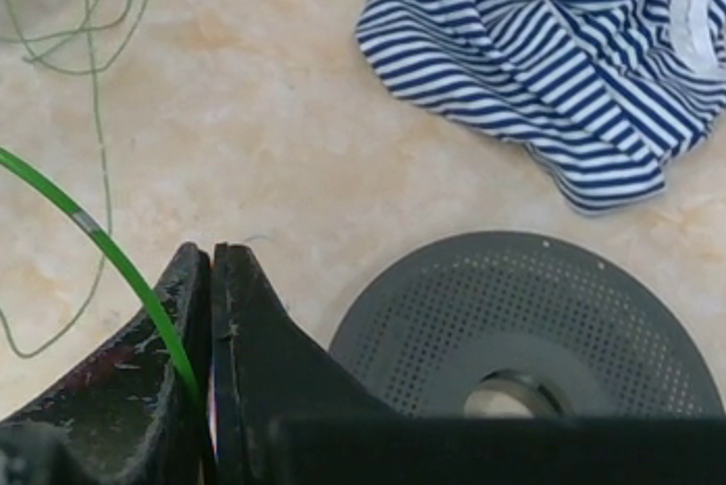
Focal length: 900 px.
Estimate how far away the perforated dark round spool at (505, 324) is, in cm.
45.9
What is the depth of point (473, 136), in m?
0.580
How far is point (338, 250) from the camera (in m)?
0.549
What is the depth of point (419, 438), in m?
0.033
